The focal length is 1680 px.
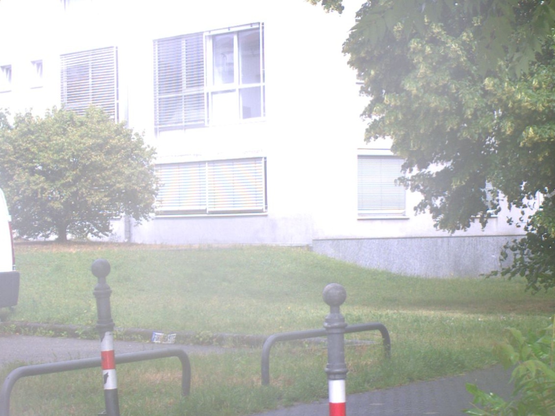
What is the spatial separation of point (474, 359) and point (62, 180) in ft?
75.8

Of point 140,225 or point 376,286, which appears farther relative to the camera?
point 140,225

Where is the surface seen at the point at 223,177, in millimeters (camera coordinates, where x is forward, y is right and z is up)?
(40329, -1306, 714)

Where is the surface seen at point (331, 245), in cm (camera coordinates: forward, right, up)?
(3729, 119, -81)

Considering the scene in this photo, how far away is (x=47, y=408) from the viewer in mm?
11181

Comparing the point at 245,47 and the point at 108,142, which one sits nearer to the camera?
the point at 108,142

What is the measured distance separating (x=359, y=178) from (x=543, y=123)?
17.5 metres

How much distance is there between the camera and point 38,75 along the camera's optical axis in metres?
47.1

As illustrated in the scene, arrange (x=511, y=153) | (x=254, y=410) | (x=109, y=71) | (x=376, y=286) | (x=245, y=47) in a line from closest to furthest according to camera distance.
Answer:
(x=254, y=410)
(x=511, y=153)
(x=376, y=286)
(x=245, y=47)
(x=109, y=71)

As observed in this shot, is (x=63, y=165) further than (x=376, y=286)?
Yes

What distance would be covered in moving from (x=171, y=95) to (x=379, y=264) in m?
7.55

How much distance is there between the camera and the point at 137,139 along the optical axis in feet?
123

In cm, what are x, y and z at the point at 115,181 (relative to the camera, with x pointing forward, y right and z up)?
(3705, -357, 58)

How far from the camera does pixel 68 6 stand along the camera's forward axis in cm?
4577

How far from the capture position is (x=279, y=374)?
1252 cm

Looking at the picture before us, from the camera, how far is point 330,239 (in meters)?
37.4

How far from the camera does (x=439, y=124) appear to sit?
70.1ft

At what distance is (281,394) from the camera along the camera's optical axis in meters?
12.1

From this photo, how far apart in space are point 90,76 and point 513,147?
76.1 ft

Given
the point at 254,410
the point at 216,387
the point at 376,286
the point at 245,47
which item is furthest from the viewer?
the point at 245,47

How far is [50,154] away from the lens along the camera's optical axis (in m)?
36.9

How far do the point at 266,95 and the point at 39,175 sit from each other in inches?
267

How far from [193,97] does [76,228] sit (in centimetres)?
512
